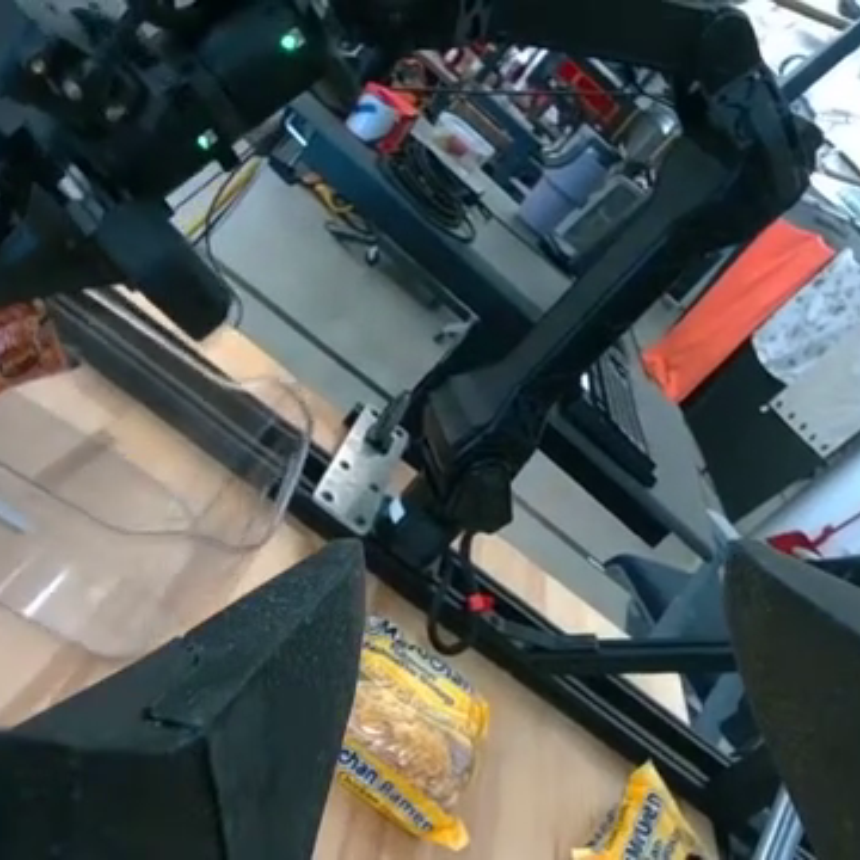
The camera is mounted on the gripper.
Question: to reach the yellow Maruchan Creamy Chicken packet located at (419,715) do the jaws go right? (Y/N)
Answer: N

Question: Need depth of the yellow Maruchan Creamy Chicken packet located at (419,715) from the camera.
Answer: 45.5 centimeters

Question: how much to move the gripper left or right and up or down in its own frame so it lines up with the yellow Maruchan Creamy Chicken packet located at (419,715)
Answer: 4.5 centimeters to the left, 25.4 centimeters down

